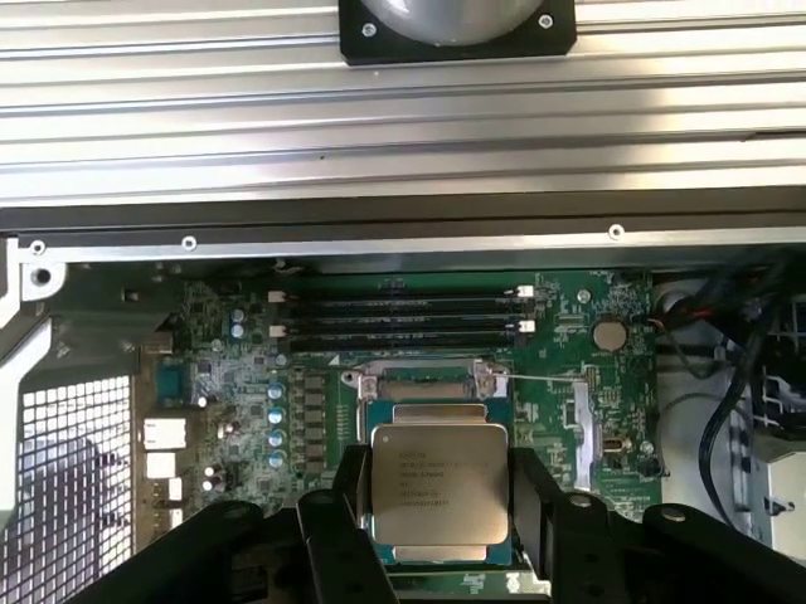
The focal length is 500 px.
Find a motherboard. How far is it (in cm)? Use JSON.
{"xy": [457, 368], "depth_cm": 30.6}
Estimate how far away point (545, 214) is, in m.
0.158
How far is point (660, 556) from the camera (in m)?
0.095
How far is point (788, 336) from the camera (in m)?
0.279
